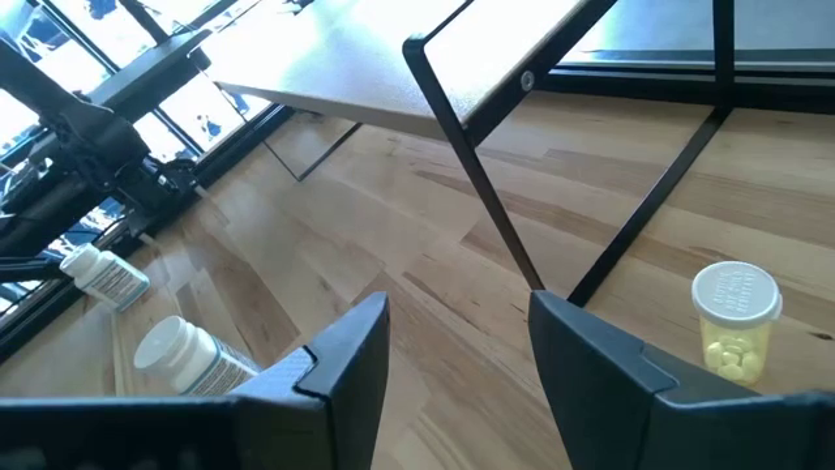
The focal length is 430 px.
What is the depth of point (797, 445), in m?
0.039
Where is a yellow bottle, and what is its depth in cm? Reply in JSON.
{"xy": [735, 320], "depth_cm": 15.4}
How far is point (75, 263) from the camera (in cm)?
46.3
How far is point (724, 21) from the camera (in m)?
0.258
